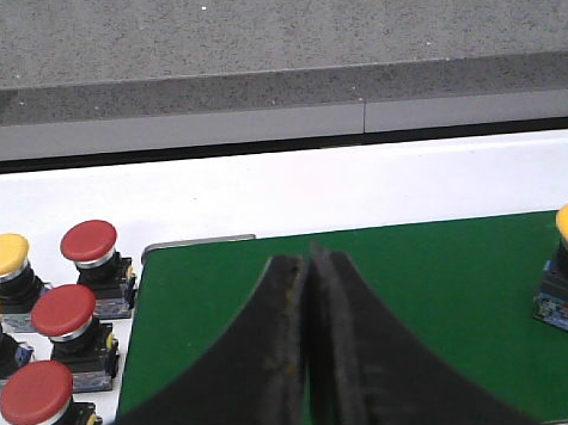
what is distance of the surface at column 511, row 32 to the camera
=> Approximately 21.8 inches.
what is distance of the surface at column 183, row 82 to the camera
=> Approximately 21.3 inches.
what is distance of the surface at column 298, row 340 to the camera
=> Approximately 3.6 inches.
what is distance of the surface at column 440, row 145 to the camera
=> Approximately 23.2 inches.
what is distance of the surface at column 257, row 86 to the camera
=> Approximately 21.5 inches.
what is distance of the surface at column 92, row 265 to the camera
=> Approximately 16.5 inches.
